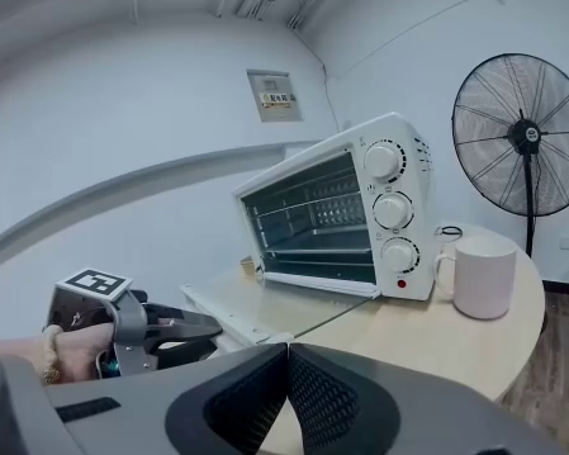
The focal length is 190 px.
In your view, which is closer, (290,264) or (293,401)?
(293,401)

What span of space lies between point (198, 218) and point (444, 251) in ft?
4.424

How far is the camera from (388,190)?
0.218 m

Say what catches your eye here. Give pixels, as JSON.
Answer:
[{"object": "oven", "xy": [332, 212]}]

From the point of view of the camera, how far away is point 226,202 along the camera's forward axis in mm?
1383

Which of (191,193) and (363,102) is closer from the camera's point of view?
(191,193)

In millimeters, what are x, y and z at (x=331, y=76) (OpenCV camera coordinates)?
(445, -1521, 1648)

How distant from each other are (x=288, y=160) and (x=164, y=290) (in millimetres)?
1295

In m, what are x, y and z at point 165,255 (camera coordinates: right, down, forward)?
(-0.805, 0.173, 1.174)

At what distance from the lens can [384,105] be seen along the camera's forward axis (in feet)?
4.402

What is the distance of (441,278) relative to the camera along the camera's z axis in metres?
0.269

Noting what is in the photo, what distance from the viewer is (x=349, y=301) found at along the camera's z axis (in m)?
0.300

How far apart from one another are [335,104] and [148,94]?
1.594 m

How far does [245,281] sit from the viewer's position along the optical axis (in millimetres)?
568

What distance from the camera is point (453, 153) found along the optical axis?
1.023 meters

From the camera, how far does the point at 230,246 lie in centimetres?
138.4

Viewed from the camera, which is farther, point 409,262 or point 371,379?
point 409,262

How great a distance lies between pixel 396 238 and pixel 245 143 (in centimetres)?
134.8
